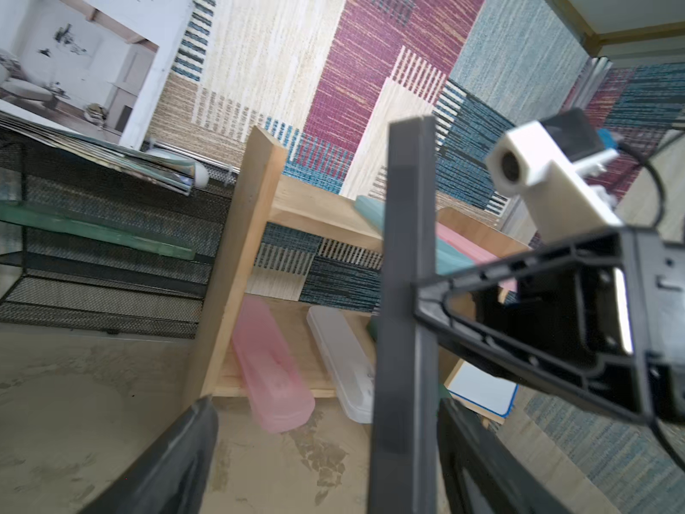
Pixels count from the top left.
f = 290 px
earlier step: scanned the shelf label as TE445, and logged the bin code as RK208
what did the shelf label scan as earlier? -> the shelf label scanned as TE445.
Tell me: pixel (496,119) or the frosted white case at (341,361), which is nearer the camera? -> The frosted white case at (341,361) sits closer.
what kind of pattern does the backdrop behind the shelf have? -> patchwork of striped blocks
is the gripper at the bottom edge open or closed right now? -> open
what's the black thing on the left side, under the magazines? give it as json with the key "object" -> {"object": "black mesh rack"}
